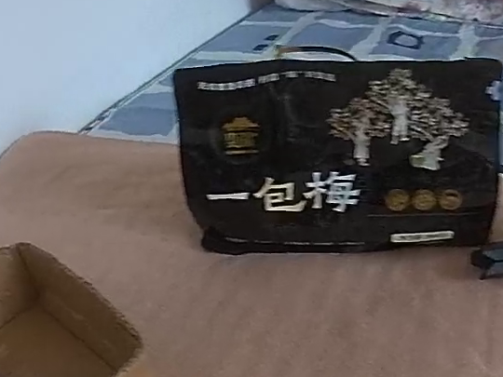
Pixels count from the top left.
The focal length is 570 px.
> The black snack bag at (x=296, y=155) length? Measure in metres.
about 0.233 metres
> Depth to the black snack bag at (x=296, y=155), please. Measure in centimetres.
about 41.0 centimetres
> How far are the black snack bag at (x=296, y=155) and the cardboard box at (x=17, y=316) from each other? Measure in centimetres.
about 24.4 centimetres
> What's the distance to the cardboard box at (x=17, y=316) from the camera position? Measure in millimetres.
about 385 millimetres
